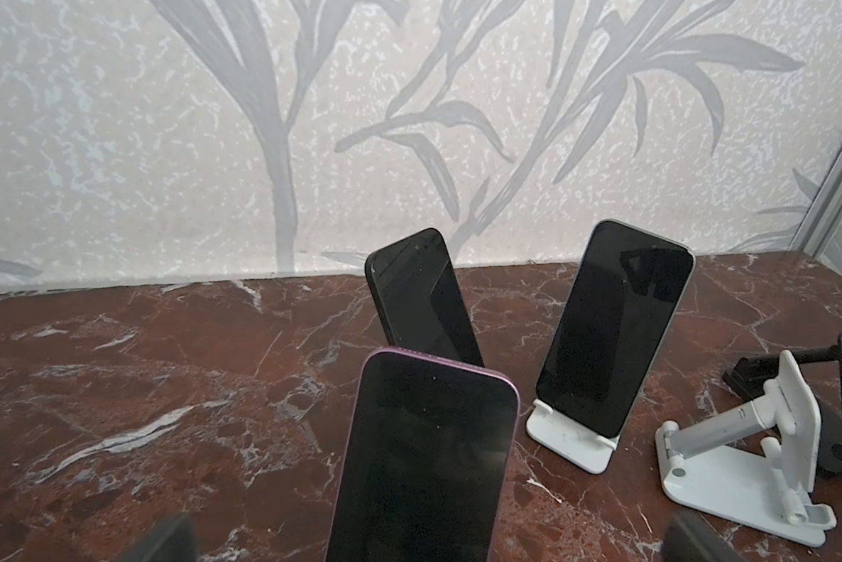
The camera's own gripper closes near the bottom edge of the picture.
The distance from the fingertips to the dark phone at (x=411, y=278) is 21.5 centimeters.
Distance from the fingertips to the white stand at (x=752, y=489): 37.8 centimeters.
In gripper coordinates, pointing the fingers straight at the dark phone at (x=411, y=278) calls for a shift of 1.1 centimeters left and 5.5 centimeters down.
